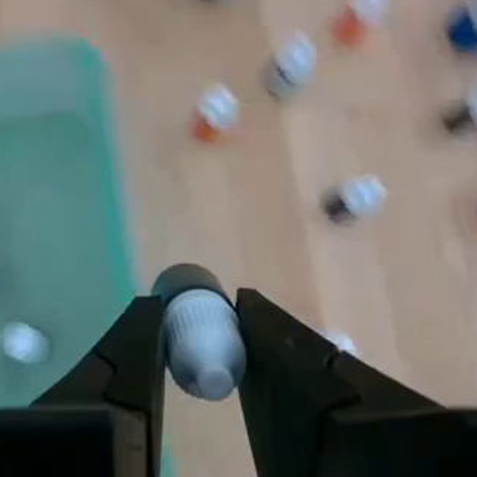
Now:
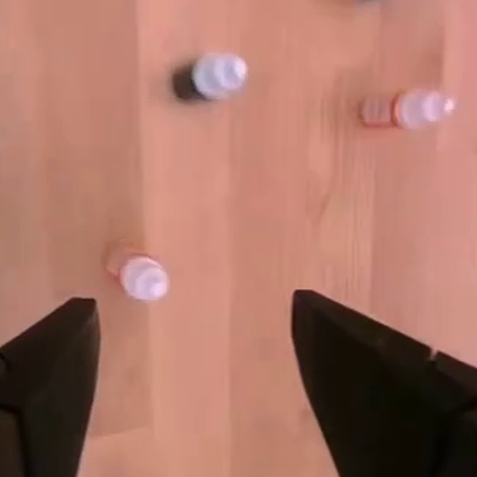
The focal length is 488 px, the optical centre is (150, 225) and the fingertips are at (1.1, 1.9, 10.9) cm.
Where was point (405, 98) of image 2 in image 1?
out of view
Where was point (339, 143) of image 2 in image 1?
[468, 240]
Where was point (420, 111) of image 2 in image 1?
out of view
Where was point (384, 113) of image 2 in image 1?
out of view
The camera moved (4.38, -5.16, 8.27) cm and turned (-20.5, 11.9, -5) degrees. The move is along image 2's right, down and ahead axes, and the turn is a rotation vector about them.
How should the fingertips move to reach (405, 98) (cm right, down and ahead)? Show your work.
Match in image 1: out of view, so can't triangulate
Depth by eye ≈ 24.7 cm
Right of the camera = (x - centre x) · depth / focal length = (405 - 150) · 24.7 / 488 = 12.9 cm
Down from the camera = (y - centre y) · depth / focal length = (98 - 225) · 24.7 / 488 = -6.4 cm
From the fingertips = (right, down, depth) - fingertips = (12.9, -6.4, 24.7) - (1.1, 1.9, 10.9) = (11.8, -8.3, 13.8) cm
Between the fingers? no
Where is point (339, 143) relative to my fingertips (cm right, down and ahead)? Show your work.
Match in image 1: (468, 240)
Lens distortion: small
Without the rotation = (468, 240) rotated by (20.5, -11.9, 5) degrees = (354, 90)
Shift in y = 90 - 143 = -53 px
Pixels from centre = 90 - 225 = -135 px
Depth = (focal length · move down - pixels from centre · move ahead) / shift = (488 · (-5.16) - (-135) · 8.27) / (-53) = (-2518.08 - (-1116.45)) / (-53) = -1401.63 / (-53) = 26.4 cm
Right of the camera = (x - centre x) · depth / focal length = (339 - 150) · 26.4 / 488 = 10.2 cm
Down from the camera = (y - centre y) · depth / focal length = (143 - 225) · 26.4 / 488 = -4.4 cm
From the fingertips = (right, down, depth) - fingertips = (10.2, -4.4, 26.4) - (1.1, 1.9, 10.9) = (9.1, -6.3, 15.5) cm
Between the fingers? no
